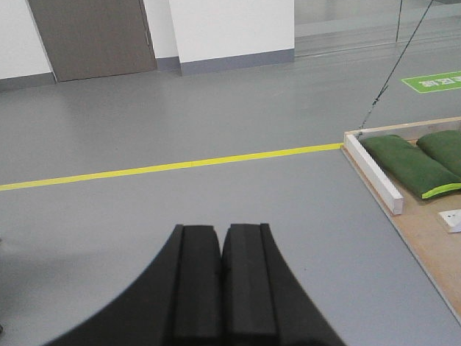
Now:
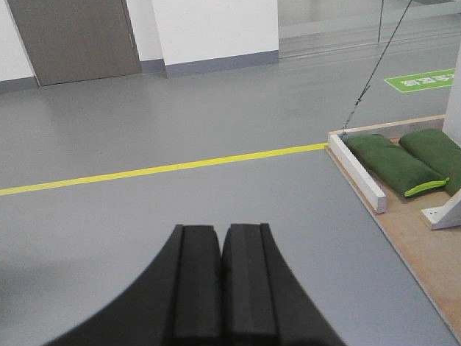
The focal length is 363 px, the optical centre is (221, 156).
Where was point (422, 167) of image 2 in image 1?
[440, 169]
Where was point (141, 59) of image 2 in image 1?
[157, 56]
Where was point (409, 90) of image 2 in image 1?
[427, 91]
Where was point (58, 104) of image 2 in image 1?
[75, 100]
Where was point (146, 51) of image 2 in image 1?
[162, 49]
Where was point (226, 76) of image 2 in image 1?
[240, 75]
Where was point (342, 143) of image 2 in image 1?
[358, 144]
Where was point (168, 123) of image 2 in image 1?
[183, 120]
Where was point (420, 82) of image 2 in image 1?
[439, 83]
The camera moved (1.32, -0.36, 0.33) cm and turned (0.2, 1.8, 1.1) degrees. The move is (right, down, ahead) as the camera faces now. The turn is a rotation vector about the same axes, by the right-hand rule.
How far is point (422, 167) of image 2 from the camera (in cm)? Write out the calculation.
Match in image 1: (440, 169)
Lens distortion: small
Corrected for the turn = (440, 169) rotated by (-0.2, -1.8, -1.1) degrees = (425, 166)
Shift in x = 425 − 422 = 3 px, too small to triangulate
Depth ≈ 141.6 cm
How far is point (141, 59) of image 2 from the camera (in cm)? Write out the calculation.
Match in image 1: (157, 56)
Lens distortion: small
Corrected for the turn = (157, 56) rotated by (-0.2, -1.8, -1.1) degrees = (143, 58)
Shift in x = 143 − 141 = 2 px, too small to triangulate
Depth ≈ 323.8 cm
